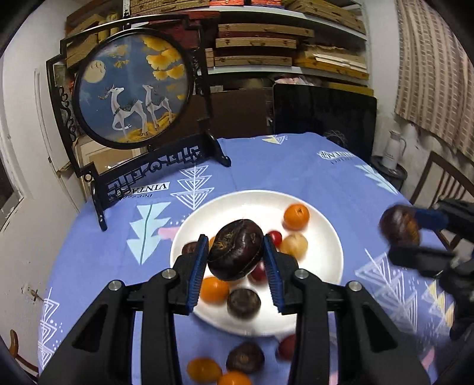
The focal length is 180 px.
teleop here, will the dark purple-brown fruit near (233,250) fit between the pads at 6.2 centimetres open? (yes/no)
Yes.
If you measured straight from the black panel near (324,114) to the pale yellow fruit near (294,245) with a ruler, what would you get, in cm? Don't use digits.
One hundred nineteen centimetres.
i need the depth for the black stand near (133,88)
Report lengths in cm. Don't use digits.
Thirty-two centimetres.
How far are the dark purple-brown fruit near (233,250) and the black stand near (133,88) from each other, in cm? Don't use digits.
Forty-two centimetres.
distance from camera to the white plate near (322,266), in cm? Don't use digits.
Twenty-three centimetres.
